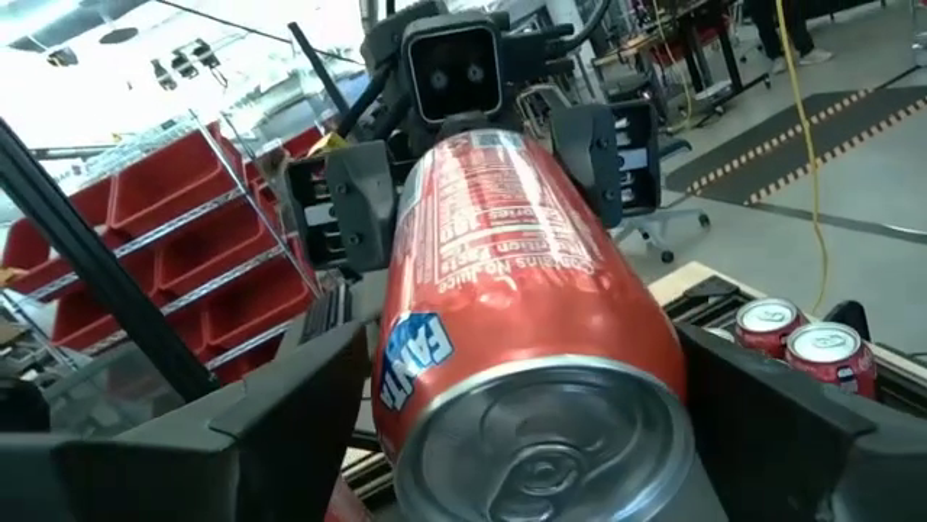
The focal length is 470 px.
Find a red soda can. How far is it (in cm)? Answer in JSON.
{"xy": [529, 389], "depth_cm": 7.6}
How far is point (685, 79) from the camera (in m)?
3.981
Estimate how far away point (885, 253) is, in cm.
189.1
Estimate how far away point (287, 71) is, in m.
3.001
